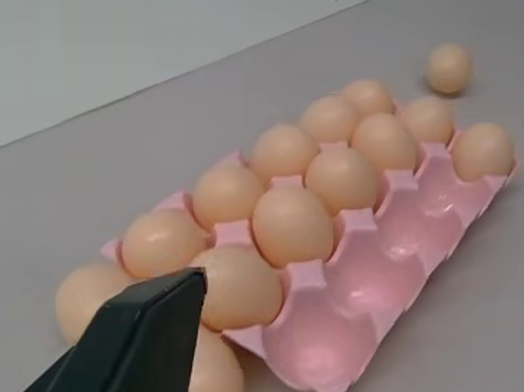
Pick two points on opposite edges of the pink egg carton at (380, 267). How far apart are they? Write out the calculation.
Real size: about 5.3 cm
Opposite edges: (336, 227), (415, 299)
Size in pixels = sqrt((415 - 336)^2 + (299 - 227)^2) = 107 px
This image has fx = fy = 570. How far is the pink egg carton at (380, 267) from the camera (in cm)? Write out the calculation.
Distance from the camera = focal length * real size / size in pixels = 570 * 5.3 / 107 = 28.2 cm
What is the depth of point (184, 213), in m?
0.275
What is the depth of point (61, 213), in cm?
31.8
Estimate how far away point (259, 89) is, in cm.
44.0
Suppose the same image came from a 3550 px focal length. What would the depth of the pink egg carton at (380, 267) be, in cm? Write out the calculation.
Distance from the camera = focal length * real size / size in pixels = 3550 * 5.3 / 107 = 175.8 cm
